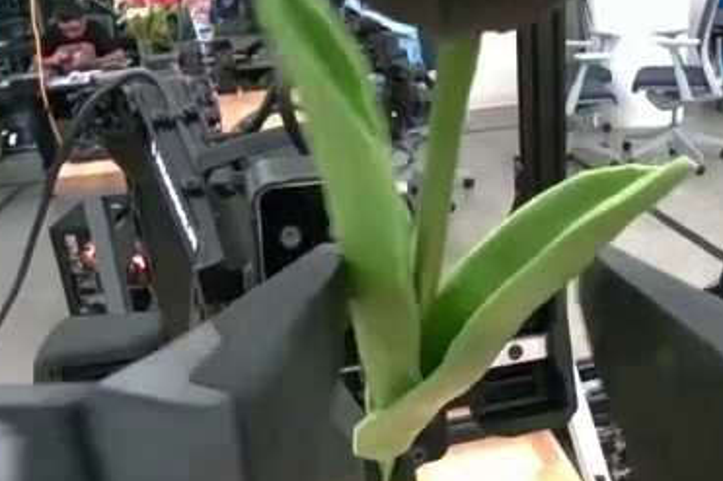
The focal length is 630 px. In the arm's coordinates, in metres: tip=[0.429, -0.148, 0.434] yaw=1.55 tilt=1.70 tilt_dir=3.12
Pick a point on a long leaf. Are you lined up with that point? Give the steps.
Long leaf: pixel (534, 254)
Going straight down, the gripper lands at: (469, 271)
Offset right in the image ≈ 0.010 m
Offset up in the image ≈ -0.010 m (measured in the arm's xy plane; from this camera angle, the point appears above the landing spot)
Image right, in the arm's axes = (cos(yaw), sin(yaw)) = (cos(1.55), sin(1.55)) = (0.021, 1.000)
Image up, in the arm's axes = (-sin(yaw), cos(yaw)) = (-1.000, 0.021)
Move = offset right × image right + offset up × image up = 0.010 × (0.021, 1.000) + (-0.010) × (-1.000, 0.021) = (0.010, 0.010) m
New position = tip + move = (0.429, -0.148) + (0.010, 0.010) = (0.439, -0.138) m
Length of the move = √(0.010² + 0.010²) = 0.014 m
Lined up (within 0.02 m)? 0.014 < 0.02, so yes
